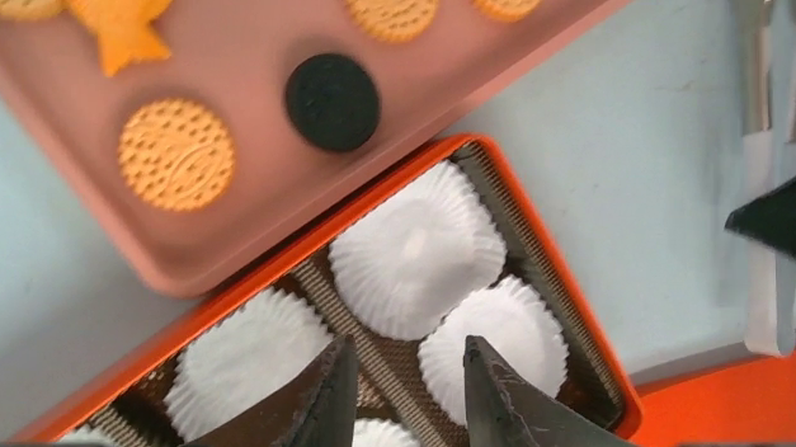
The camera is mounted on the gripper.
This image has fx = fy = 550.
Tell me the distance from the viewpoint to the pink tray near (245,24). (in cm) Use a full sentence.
The pink tray near (245,24) is at a depth of 25.2 cm.
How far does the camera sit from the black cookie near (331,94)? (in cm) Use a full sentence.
Seen from the camera, the black cookie near (331,94) lies at a depth of 25.8 cm.
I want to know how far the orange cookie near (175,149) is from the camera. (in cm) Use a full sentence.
The orange cookie near (175,149) has a depth from the camera of 23.8 cm.
